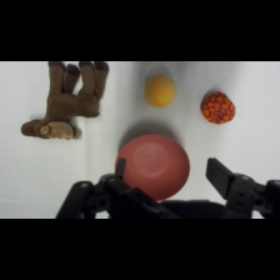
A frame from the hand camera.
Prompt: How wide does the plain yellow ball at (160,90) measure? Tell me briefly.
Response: The breadth of the plain yellow ball at (160,90) is about 6.4 centimetres.

